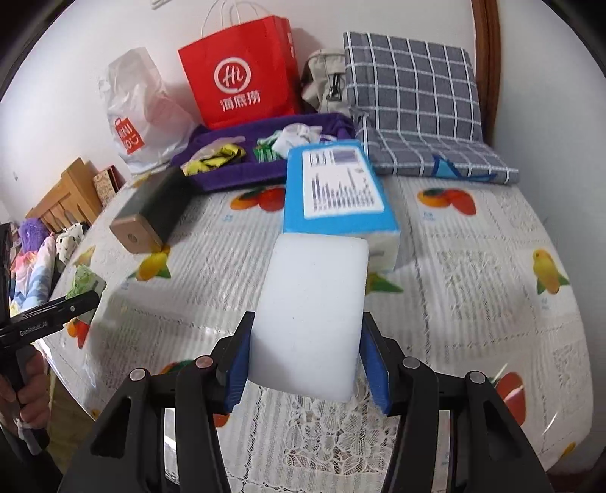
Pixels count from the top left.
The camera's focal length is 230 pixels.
Compared with the blue tissue pack, does the white foam block at (308,319) have more room between it and the photo's top edge?
A) yes
B) no
Answer: A)
If the photo were a map with north at the top, would the blue tissue pack be south of the white foam block at (308,319)?
A) yes
B) no
Answer: B)
